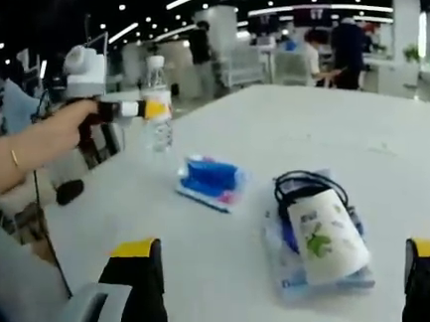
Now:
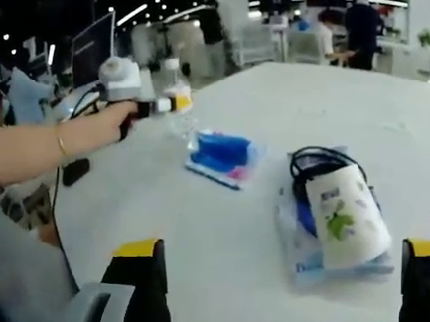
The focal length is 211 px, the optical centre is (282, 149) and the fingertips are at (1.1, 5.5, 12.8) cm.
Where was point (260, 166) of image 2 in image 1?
[247, 190]
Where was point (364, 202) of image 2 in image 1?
[341, 223]
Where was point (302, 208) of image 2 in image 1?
[286, 229]
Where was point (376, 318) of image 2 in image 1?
out of view
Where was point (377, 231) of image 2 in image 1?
[354, 248]
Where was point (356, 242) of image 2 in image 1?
[334, 260]
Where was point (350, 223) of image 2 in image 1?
[327, 242]
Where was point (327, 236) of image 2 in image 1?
[308, 254]
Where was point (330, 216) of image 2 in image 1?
[309, 236]
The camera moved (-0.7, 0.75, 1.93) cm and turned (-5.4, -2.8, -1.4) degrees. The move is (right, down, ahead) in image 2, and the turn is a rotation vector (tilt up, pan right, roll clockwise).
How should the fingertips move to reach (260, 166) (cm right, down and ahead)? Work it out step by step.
In image 1: (247, 190)
Lens distortion: small
Corrected for the turn = (247, 190) rotated by (5.4, 2.8, 1.4) degrees = (257, 169)
Parallax in x = 257 - 260 = -3 px, too small to triangulate
Depth: about 34.2 cm
Right of the camera = (x - centre x) * depth / focal length = (260 - 282) * 34.2 / 211 = -3.6 cm
Down from the camera = (y - centre y) * depth / focal length = (166 - 149) * 34.2 / 211 = 2.8 cm
Offset = (right, down, depth) - fingertips = (-3.6, 2.8, 34.2) - (1.1, 5.5, 12.8) = (-4.7, -2.7, 21.4) cm
Between the fingers? no
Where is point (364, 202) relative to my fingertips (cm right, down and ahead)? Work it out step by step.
In image 1: (341, 223)
Lens distortion: too large to triangulate
Depth: about 16.1 cm
Right of the camera: about 6.8 cm
Down from the camera: about 4.3 cm
Offset = (right, down, depth) - fingertips = (6.8, 4.3, 16.1) - (1.1, 5.5, 12.8) = (5.7, -1.2, 3.3) cm
Between the fingers? no
